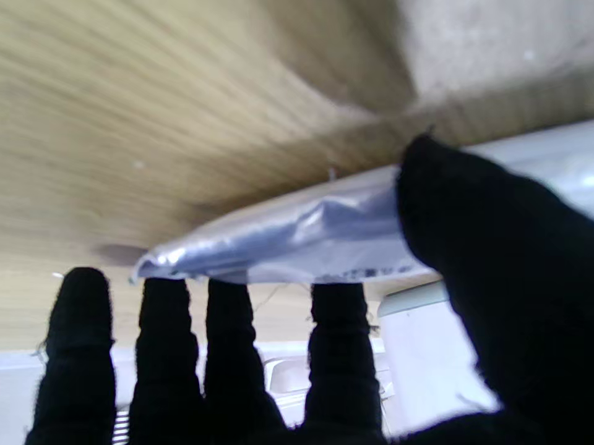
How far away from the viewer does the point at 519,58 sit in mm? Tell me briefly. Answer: 66 mm from the camera.
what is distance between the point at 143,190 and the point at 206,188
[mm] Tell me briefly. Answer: Around 16 mm.
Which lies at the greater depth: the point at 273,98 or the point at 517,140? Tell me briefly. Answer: The point at 517,140 is further.
